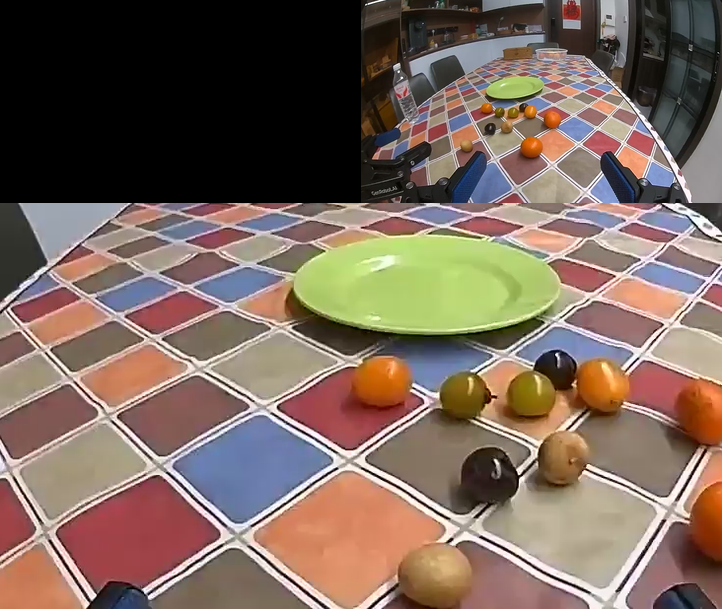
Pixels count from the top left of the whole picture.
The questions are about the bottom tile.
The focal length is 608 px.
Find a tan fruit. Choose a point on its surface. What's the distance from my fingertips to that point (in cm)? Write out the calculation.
Where the fingertips would meet: at (400, 573), depth ≈ 13.1 cm
Tan fruit: at (436, 576), depth ≈ 22.6 cm
Forward = object depth − fingertip depth = 22.6 − 13.1 = 9.5 cm
Right of the fingertips ≈ 1.3 cm
Down from the fingertips ≈ 2.7 cm
Total distance = √(forward² + right² + down²) = √(9.5² + 1.3² + 2.7²) = 10.0 cm
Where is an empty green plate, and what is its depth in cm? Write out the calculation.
Pixel: (426, 284)
Opposite edges: (291, 284), (561, 284)
Apparent span = 561 − 291 = 270 px
Real span ≈ 21.9 cm
Depth = focal length × real span ÷ apparent span = 608 × 21.9 ÷ 270 = 49.3 cm
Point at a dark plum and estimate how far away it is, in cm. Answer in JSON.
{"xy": [491, 476], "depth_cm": 28.0}
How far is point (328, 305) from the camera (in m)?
0.455
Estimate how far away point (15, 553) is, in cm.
25.5
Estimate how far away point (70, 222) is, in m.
1.506
